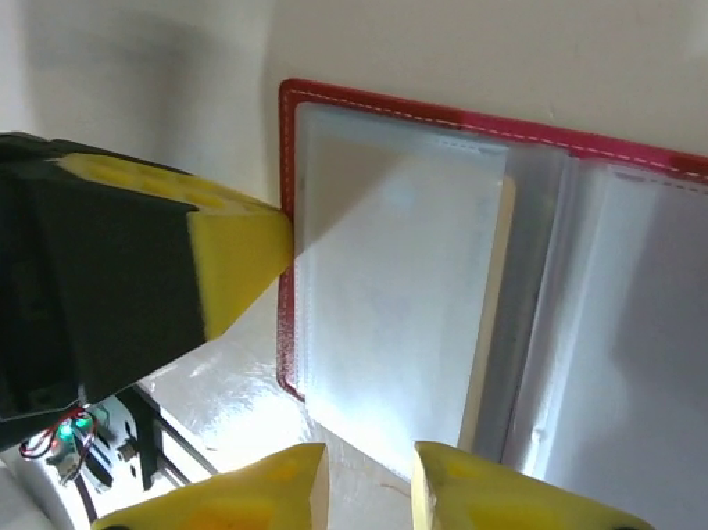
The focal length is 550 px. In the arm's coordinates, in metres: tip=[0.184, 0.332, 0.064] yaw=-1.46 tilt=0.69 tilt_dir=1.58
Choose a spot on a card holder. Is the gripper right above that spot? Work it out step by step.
Card holder: at (394, 247)
Spot straight below the gripper: (495, 363)
Error right in the image ≈ -0.032 m
Error up in the image ≈ 0.021 m
Image right, in the arm's axes = (cos(yaw), sin(yaw)) = (cos(-1.46), sin(-1.46)) = (0.111, -0.994)
Image up, in the arm's axes = (-sin(yaw), cos(yaw)) = (0.994, 0.111)
Move = error right · image right + error up · image up = -0.032 · (0.111, -0.994) + 0.021 · (0.994, 0.111) = (0.017, 0.034) m
Goal = tip + move = (0.184, 0.332) + (0.017, 0.034) = (0.201, 0.366) m
Distance to move = √(0.017² + 0.034²) = 0.038 m
Lined up (within 0.02 m)? 0.038 ≥ 0.02, so no
